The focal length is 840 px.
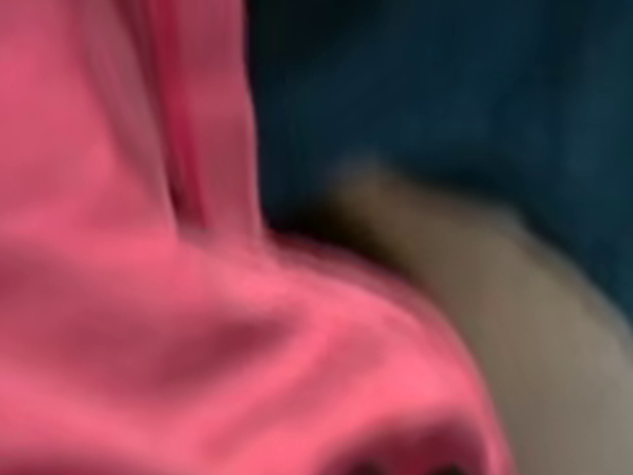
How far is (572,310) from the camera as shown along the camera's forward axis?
0.190m

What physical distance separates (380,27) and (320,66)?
0.51 inches

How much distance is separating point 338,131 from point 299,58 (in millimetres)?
16

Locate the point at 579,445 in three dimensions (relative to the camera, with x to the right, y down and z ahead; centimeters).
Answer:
(6.8, 5.3, 21.3)

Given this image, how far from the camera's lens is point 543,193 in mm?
156

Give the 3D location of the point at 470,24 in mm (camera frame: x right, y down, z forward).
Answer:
(25, -35, 134)

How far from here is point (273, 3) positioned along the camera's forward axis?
0.140 m

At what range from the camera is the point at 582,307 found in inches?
7.47

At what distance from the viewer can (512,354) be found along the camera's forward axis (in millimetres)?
199

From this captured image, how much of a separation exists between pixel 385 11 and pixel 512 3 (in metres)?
0.021

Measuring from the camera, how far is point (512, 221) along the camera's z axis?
6.98 inches

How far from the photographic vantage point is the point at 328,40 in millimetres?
138

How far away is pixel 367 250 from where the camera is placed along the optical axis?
18.6 centimetres

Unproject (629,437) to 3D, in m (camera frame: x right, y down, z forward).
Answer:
(0.080, 0.051, 0.210)

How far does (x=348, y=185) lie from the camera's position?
0.179 m
